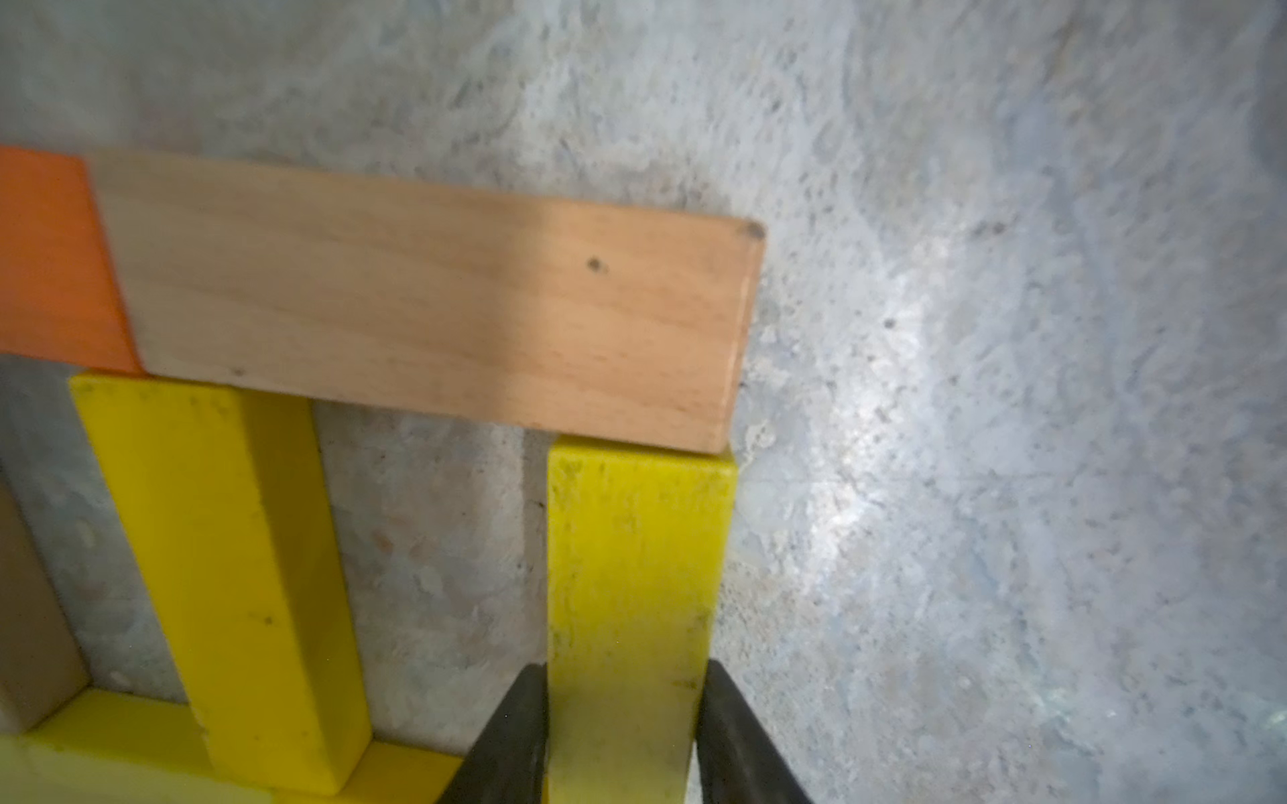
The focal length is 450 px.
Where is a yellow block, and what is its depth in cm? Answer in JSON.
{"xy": [641, 506], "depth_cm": 6.9}
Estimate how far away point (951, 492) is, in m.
0.079
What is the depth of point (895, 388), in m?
0.073
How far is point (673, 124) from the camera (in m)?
0.063
